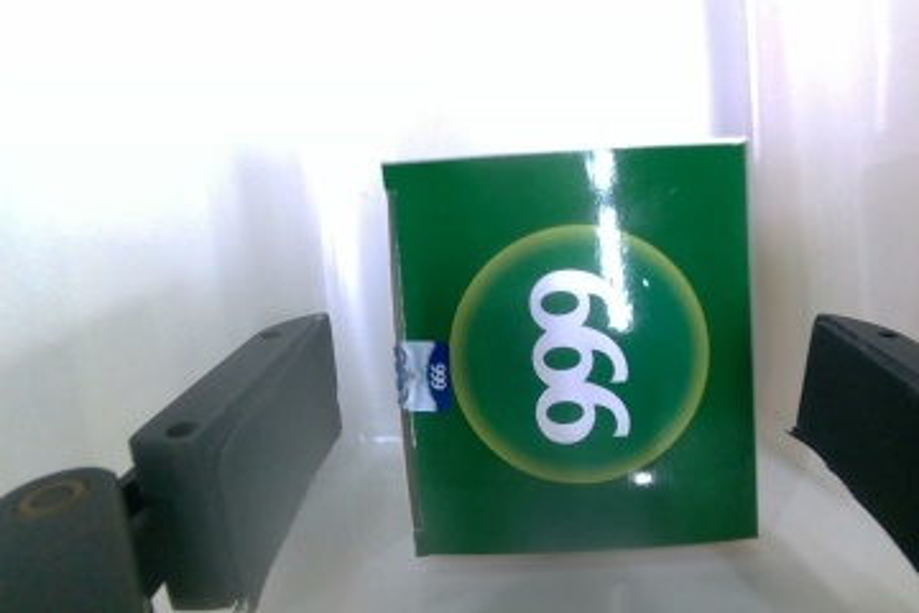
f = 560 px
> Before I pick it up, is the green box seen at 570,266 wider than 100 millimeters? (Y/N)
N.
